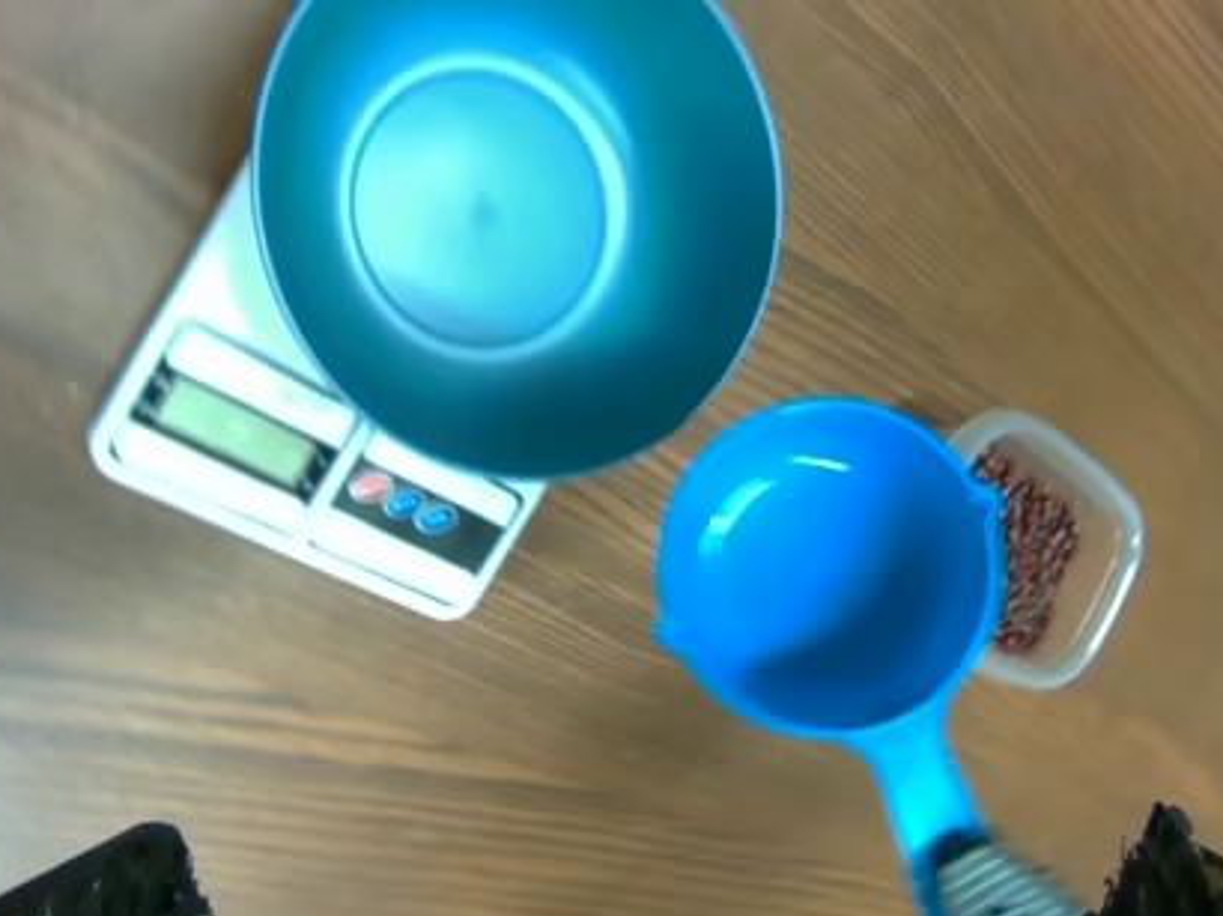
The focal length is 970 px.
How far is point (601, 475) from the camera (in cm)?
43.7
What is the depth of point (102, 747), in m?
0.363
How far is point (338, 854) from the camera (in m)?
0.420
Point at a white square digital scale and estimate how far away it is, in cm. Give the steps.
Position in the image: (234, 437)
Opposite edges: (159, 311), (520, 528)
Span in the image = √((520 − 159)² + (528 − 311)²) = 421 px
Actual span ≈ 15.2 cm
Distance = focal length × actual span / span in the image = 970 × 15.2 / 421 = 35.0 cm
